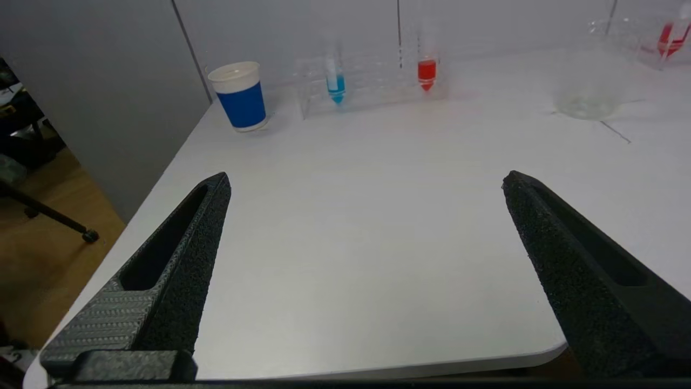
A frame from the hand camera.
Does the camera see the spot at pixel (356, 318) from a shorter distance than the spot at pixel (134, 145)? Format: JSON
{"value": true}
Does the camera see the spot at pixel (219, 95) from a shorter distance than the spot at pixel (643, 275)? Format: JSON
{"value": false}
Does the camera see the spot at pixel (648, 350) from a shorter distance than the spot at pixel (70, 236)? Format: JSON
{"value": true}
